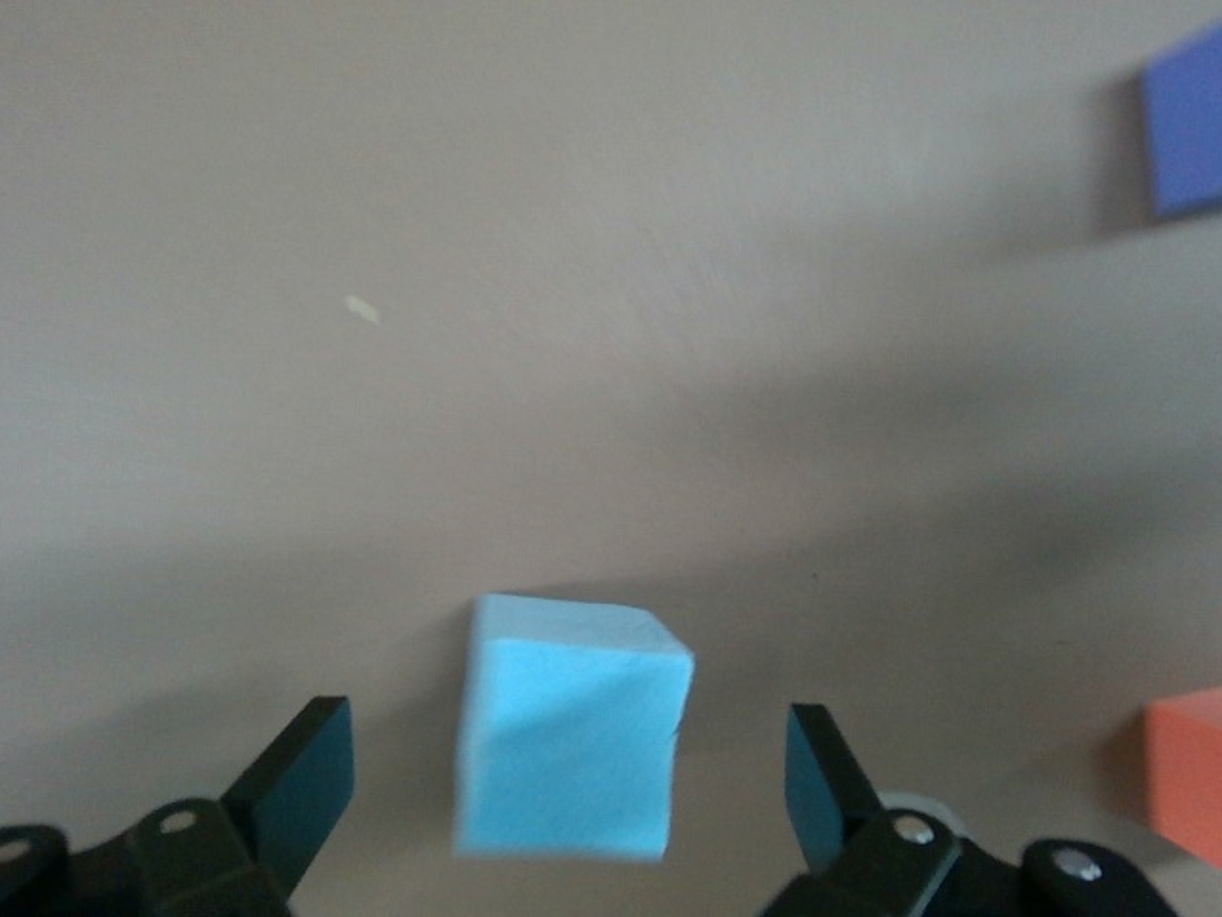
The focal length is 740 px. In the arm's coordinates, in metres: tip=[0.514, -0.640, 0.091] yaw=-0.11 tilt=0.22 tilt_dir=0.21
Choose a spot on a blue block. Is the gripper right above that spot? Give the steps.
Blue block: at (579, 686)
Spot straight below the gripper: (556, 708)
Offset right in the picture: about 0.007 m
Offset up in the picture: about 0.005 m
Picture right, in the arm's axes = (cos(yaw), sin(yaw)) = (cos(-0.11), sin(-0.11)) = (0.994, -0.110)
Picture up, in the arm's axes = (-sin(yaw), cos(yaw)) = (0.110, 0.994)
Move = offset right * picture right + offset up * picture up = 0.007 * (0.994, -0.110) + 0.005 * (0.110, 0.994) = (0.008, 0.004) m
Goal = tip + move = (0.514, -0.640) + (0.008, 0.004) = (0.522, -0.636) m
Length of the move = sqrt(0.008^2 + 0.004^2) = 0.009 m
Lined up (within 0.02 m)? 0.009 < 0.02, so yes
